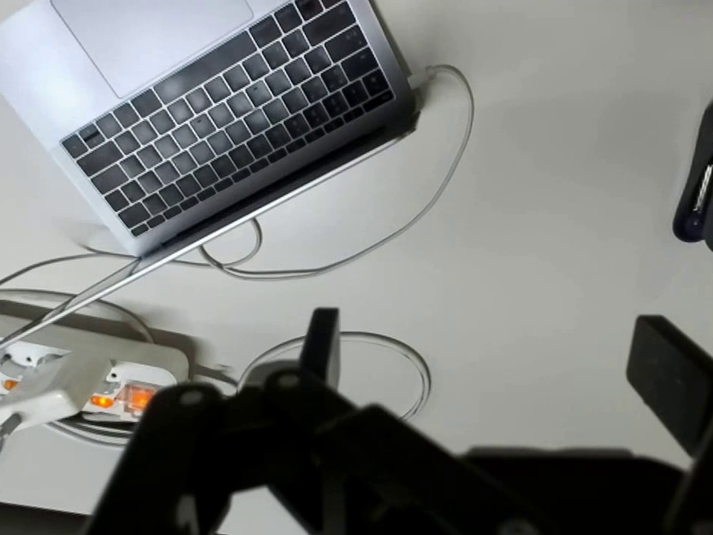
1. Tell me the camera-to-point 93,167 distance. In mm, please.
Approx. 501 millimetres.
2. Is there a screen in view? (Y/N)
Y.
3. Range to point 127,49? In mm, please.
Approx. 455 millimetres.
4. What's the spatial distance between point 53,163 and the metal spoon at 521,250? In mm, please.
This photo doesn't show any metal spoon.
